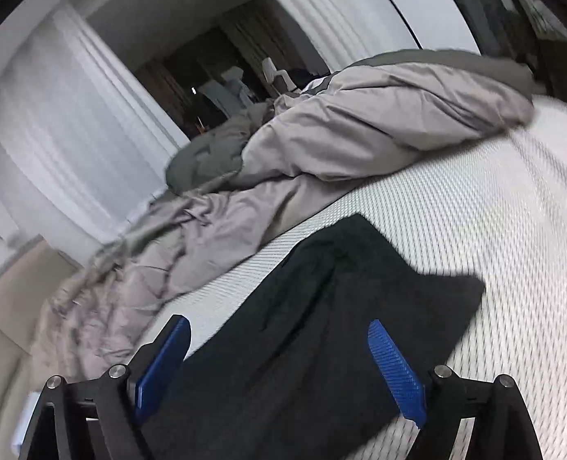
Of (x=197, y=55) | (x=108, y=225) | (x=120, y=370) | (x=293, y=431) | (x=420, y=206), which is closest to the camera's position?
(x=120, y=370)

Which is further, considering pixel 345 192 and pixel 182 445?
pixel 345 192

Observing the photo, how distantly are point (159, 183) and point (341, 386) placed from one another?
80.17 inches

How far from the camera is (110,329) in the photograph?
0.603 metres

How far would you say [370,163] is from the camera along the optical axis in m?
0.438

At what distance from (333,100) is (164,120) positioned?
5.127 feet

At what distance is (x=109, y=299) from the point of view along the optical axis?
702 millimetres

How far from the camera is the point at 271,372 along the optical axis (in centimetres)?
24.5

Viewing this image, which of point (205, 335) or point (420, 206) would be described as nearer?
point (420, 206)

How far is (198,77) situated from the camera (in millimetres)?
3364

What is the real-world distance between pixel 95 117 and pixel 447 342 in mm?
2189

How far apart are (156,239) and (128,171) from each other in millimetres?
1410

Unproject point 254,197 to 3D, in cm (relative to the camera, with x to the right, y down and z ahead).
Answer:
(-6.5, -7.5, 56.7)

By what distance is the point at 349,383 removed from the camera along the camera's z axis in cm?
18.6

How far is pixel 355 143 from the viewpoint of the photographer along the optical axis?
17.11 inches

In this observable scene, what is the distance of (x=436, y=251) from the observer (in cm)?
26.1

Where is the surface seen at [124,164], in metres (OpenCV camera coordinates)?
(-1.231, -0.544, 1.662)

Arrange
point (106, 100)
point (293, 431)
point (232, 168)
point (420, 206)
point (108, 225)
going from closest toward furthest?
point (293, 431), point (420, 206), point (232, 168), point (106, 100), point (108, 225)

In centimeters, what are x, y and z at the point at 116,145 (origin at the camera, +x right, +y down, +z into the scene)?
(-126.7, -69.0, 156.5)

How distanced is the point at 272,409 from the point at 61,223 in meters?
2.264

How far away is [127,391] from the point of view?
56 mm

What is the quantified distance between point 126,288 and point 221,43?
13.970 feet

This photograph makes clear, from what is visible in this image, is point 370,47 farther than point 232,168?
Yes
